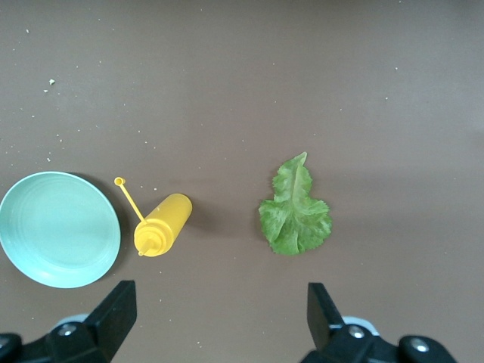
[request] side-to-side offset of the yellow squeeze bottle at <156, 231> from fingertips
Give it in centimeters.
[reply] left 9 centimeters
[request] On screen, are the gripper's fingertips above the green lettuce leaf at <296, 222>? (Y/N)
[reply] N
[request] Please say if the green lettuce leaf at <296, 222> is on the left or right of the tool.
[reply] right
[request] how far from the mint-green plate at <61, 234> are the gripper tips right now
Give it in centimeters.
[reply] approx. 44 centimeters
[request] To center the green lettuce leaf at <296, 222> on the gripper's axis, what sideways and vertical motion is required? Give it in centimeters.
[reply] right 10 centimeters, down 4 centimeters
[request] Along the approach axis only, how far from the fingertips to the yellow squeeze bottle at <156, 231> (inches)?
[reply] approx. 7 inches
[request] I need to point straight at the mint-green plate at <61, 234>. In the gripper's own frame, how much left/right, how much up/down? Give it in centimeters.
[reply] left 29 centimeters, down 6 centimeters
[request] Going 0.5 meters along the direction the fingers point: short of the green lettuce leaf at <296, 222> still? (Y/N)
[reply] N
